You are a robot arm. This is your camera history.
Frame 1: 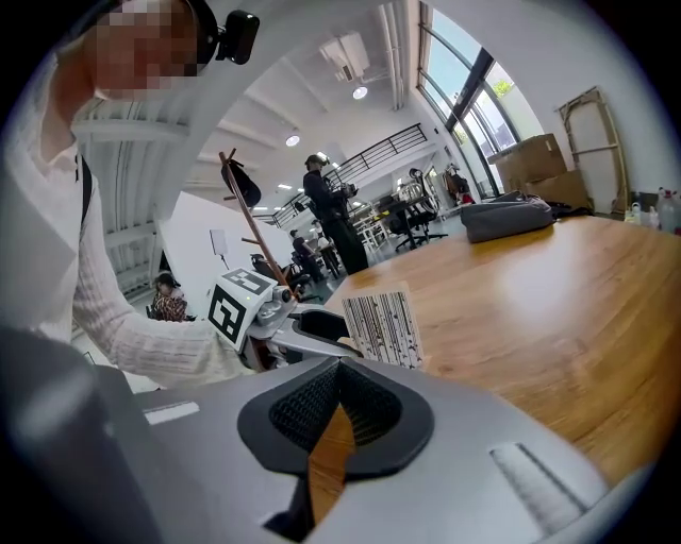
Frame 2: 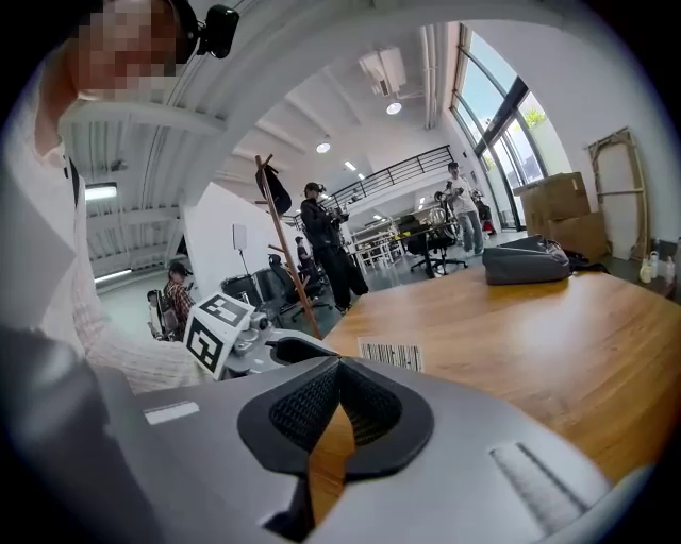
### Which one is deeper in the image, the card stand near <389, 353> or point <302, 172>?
point <302, 172>

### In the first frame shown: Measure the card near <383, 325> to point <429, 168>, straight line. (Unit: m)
7.93

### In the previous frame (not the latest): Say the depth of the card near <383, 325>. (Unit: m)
0.16

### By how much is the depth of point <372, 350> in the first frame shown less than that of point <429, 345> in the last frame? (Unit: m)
0.16

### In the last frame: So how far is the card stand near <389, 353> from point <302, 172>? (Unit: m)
7.26

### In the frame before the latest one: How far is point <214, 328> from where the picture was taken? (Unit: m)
0.16

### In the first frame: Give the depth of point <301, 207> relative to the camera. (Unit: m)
6.49

